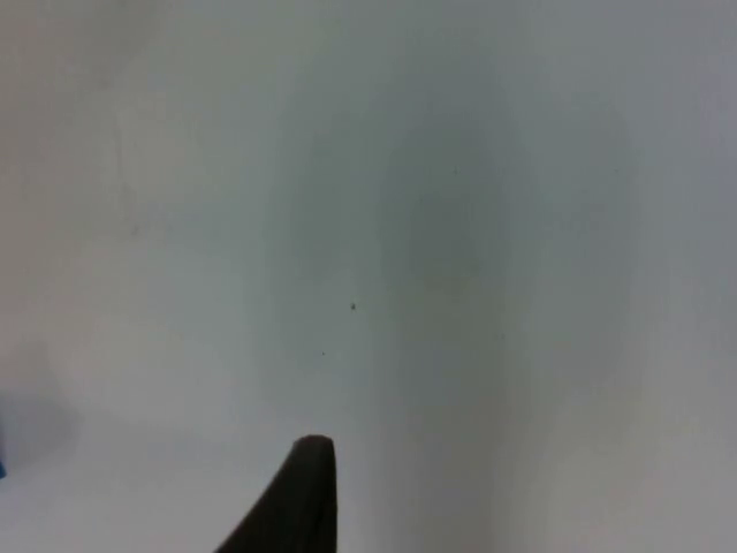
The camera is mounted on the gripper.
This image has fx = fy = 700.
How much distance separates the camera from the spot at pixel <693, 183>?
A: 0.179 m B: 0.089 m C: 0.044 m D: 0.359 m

D

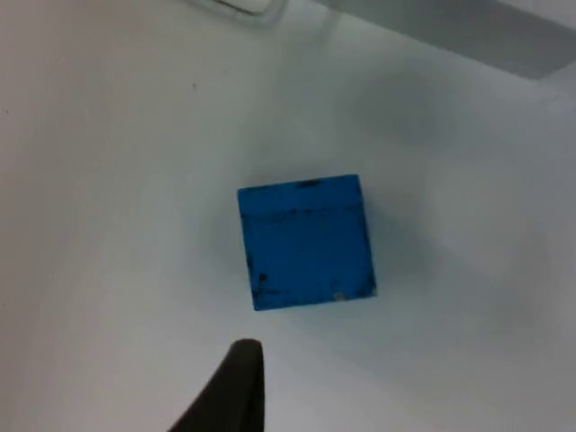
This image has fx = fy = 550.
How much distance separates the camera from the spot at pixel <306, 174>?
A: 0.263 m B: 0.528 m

A

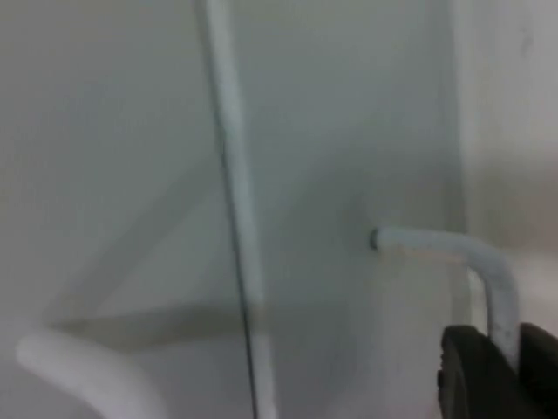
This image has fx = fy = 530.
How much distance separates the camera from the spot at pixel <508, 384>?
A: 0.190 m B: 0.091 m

B

